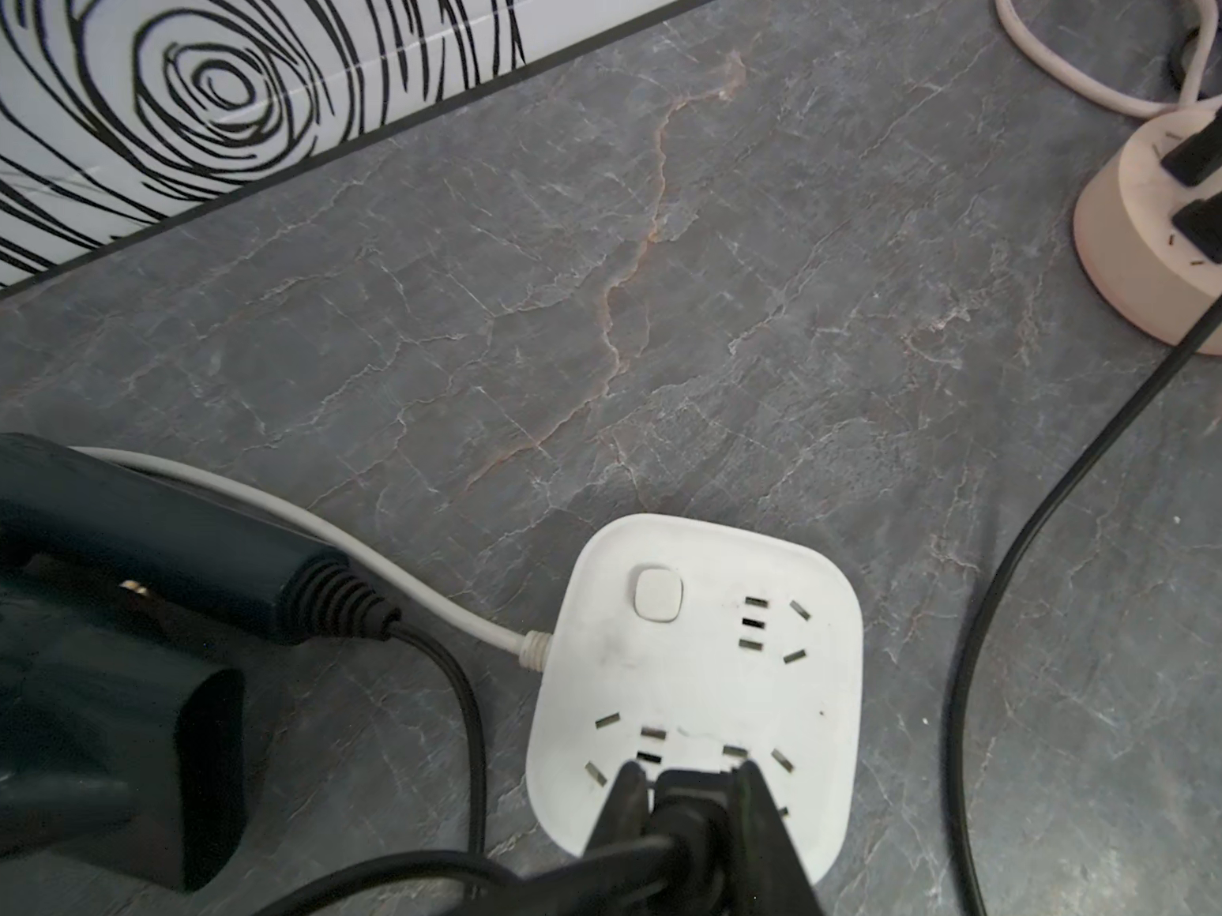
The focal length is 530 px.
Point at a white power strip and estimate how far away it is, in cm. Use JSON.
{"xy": [704, 669], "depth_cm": 16.5}
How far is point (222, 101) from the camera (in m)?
0.251
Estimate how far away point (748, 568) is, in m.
0.175
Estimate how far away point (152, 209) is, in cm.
26.2
